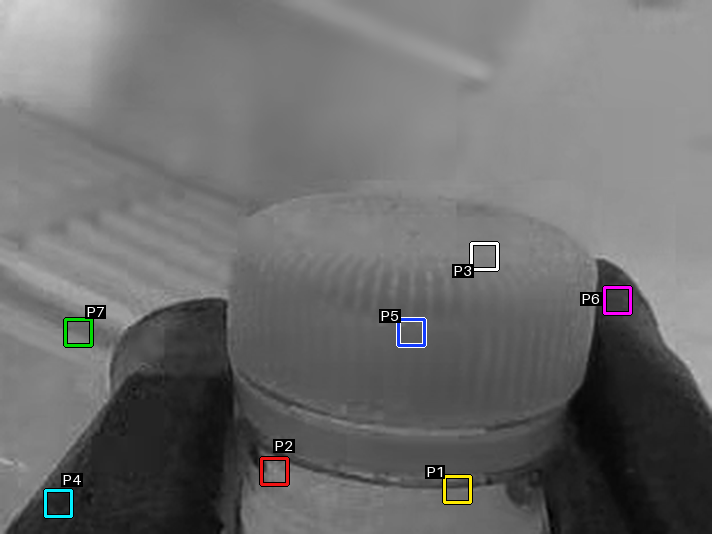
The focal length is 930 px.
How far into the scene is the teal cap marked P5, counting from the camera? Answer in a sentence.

It's about 2.6 in away.

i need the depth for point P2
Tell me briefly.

Estimated at 2.8 in.

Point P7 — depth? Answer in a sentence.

Its depth is about 14.1 in.

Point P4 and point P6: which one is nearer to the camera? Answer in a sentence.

That's point P4.

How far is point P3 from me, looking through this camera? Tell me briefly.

Roughly 2.8 in from the viewpoint.

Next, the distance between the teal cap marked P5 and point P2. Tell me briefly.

Estimated: 0.6 in.

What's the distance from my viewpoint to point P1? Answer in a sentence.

It's about 2.8 in away.

